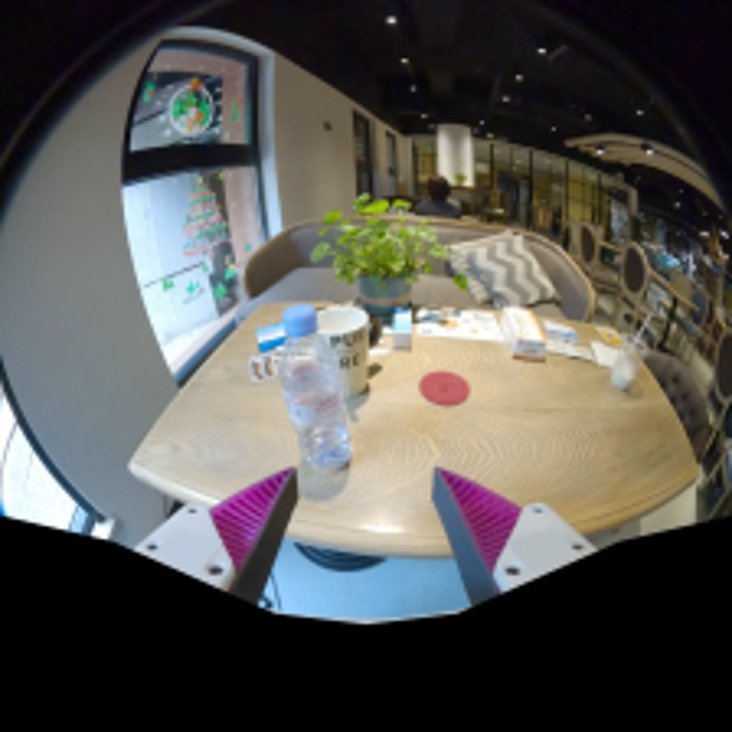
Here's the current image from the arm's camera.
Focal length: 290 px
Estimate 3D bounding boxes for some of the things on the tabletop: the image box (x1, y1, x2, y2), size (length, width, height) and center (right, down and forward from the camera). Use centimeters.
- clear plastic water bottle: [278, 304, 353, 471], [6.1, 4.0, 21.3], [-5.4, 4.6, 30.8] cm

